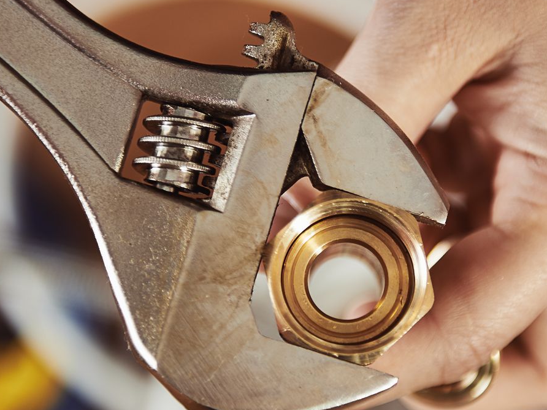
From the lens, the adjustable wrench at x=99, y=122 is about 202 millimeters away.
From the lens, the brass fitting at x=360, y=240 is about 195 millimeters away.
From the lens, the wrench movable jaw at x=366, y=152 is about 195 millimeters away.
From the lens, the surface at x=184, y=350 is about 193 millimeters away.
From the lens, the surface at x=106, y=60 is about 203 millimeters away.
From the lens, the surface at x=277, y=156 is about 195 millimeters away.
